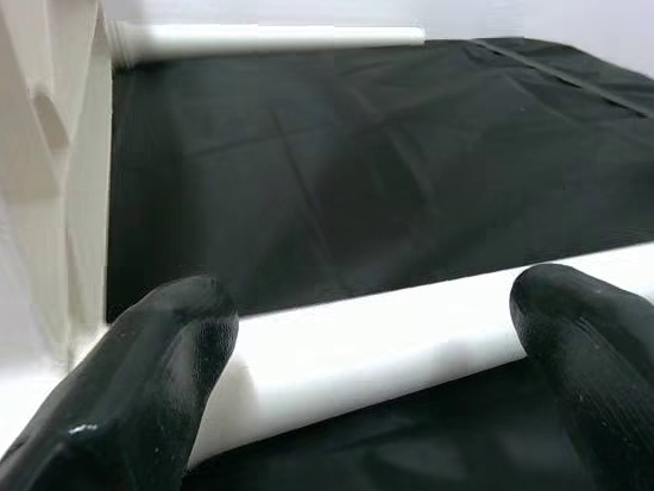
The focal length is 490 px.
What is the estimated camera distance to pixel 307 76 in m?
0.453

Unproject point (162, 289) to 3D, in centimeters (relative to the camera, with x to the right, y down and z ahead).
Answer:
(-2.8, 0.8, 8.3)

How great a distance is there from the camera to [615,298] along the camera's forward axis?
0.241ft

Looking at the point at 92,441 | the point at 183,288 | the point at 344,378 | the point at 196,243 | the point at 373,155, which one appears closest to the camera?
the point at 92,441

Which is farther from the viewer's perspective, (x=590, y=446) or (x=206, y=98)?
(x=206, y=98)

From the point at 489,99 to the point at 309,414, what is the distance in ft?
1.163

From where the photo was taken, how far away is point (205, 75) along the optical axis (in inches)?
17.53

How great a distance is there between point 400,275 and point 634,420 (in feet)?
0.470

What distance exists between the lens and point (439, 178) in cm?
28.3

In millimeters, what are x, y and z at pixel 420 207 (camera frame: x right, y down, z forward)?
(50, -20, 255)

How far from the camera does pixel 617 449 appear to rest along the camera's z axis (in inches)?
2.63

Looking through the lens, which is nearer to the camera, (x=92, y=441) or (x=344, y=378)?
(x=92, y=441)

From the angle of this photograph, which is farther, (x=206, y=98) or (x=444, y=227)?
(x=206, y=98)

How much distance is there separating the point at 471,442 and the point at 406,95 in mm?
334

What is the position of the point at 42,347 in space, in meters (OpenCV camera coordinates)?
(-0.066, 0.024, 0.111)

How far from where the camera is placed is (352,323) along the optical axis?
0.148 meters

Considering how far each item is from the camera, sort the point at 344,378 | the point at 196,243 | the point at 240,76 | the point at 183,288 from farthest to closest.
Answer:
the point at 240,76
the point at 196,243
the point at 344,378
the point at 183,288

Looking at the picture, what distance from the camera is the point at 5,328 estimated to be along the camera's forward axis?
10.6 centimetres

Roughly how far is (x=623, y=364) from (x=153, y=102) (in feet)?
1.257

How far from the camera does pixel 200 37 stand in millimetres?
509

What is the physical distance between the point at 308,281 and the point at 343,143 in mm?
150

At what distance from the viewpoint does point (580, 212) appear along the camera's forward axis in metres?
0.253

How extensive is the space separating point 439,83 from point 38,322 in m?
0.409
